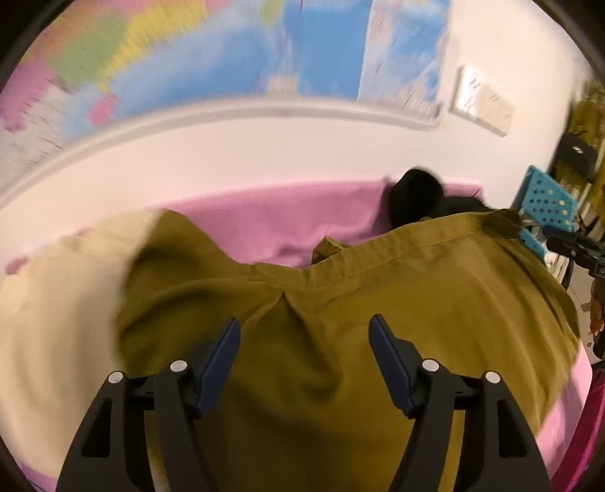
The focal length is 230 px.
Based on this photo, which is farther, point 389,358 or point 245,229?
point 245,229

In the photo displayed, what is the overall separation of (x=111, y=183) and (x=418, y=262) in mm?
336

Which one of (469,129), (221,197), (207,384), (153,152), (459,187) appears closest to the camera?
(207,384)

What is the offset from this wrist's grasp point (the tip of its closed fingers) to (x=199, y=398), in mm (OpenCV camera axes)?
(-33, 10, -71)

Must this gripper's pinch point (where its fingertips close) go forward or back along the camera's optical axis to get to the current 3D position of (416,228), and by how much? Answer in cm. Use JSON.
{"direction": "forward", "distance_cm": 8.7}

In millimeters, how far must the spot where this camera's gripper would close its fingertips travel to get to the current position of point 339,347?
41

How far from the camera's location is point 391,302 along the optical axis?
0.600 feet

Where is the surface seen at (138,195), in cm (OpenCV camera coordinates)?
(-18.2, -7.0, 20.5)

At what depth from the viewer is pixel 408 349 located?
0.080m

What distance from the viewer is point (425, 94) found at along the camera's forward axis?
0.240 m

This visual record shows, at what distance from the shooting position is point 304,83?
0.194 meters

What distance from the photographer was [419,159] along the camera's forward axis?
32.4 centimetres

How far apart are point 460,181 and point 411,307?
391 mm

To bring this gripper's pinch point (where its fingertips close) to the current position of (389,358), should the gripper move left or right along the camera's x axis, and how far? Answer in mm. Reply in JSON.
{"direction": "right", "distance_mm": 34}

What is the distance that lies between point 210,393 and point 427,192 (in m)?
0.330

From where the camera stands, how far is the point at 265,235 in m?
0.283

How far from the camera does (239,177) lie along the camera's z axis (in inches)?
9.72

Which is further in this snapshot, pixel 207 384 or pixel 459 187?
pixel 459 187

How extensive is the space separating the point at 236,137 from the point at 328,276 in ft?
0.552

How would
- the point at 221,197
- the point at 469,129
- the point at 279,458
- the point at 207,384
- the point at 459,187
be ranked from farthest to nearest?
the point at 459,187 → the point at 469,129 → the point at 221,197 → the point at 279,458 → the point at 207,384

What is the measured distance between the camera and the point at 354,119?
0.245 m

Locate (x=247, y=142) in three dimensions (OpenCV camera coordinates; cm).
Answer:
(-5.9, -12.3, 22.2)

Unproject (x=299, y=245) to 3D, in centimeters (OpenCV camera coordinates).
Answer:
(-0.5, -1.7, 31.1)

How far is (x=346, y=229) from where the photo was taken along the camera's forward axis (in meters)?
0.335

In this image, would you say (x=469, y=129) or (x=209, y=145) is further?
(x=469, y=129)

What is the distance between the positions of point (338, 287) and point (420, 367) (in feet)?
0.408

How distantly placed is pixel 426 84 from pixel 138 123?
1.191 ft
